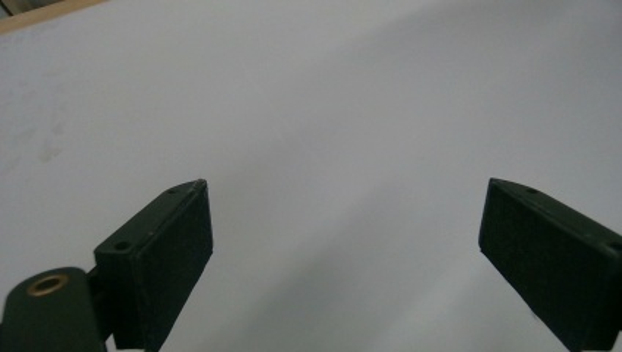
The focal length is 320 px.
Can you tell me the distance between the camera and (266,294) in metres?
0.147

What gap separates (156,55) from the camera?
0.858ft

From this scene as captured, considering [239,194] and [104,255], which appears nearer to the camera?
[104,255]

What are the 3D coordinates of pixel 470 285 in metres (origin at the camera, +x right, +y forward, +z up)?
(0.073, 0.145, -0.050)

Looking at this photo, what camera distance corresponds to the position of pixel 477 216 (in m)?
0.165

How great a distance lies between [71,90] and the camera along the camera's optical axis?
239 mm

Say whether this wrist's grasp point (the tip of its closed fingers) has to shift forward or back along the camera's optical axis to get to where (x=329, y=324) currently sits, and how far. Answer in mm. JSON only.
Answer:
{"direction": "forward", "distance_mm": 24}

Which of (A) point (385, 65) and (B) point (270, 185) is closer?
(B) point (270, 185)

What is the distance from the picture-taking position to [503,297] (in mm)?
141

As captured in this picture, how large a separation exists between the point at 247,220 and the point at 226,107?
0.091 meters

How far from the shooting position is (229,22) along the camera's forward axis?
286 mm

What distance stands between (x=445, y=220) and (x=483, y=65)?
0.467 ft

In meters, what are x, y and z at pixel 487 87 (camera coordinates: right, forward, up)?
(0.124, 0.223, 0.063)

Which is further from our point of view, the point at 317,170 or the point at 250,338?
the point at 317,170

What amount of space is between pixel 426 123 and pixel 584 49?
0.157 metres

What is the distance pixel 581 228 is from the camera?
0.221 feet

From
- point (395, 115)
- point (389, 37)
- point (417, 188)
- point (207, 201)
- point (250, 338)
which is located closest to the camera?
point (207, 201)

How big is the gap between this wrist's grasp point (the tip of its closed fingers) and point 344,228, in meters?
0.055

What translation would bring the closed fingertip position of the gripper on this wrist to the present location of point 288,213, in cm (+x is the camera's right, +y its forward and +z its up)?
(-2.2, 5.7, -1.2)

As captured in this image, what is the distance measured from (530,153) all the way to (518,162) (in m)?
0.011

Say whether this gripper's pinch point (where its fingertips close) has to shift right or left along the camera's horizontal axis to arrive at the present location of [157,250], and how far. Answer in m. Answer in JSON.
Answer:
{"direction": "left", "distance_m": 0.042}

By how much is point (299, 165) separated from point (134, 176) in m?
0.099

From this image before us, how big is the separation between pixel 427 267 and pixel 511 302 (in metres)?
0.037

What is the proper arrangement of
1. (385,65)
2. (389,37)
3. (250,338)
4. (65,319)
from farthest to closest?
(389,37), (385,65), (250,338), (65,319)

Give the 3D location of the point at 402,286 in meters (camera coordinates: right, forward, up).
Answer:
(0.042, 0.146, -0.051)

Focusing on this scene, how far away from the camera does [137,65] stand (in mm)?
254

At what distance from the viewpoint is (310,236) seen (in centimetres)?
16.2
